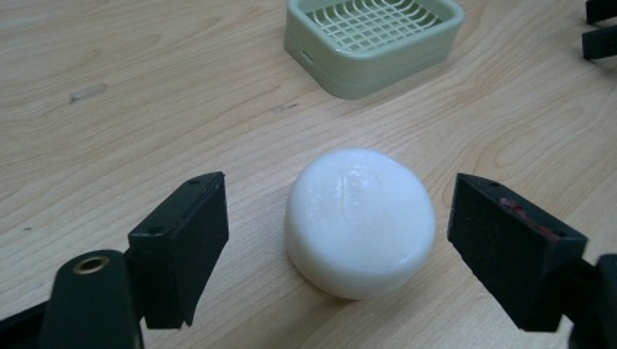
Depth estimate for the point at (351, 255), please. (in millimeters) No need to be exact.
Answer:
120 millimetres
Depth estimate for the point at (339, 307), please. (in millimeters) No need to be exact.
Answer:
142 millimetres
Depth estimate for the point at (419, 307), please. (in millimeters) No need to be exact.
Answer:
145 millimetres
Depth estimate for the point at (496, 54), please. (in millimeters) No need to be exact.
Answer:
265 millimetres
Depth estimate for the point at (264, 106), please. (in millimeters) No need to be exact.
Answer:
207 millimetres
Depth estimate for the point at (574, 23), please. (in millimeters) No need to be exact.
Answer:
307 millimetres
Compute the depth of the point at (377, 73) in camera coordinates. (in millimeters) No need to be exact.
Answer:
208 millimetres
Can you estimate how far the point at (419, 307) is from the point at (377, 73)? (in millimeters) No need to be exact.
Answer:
143 millimetres
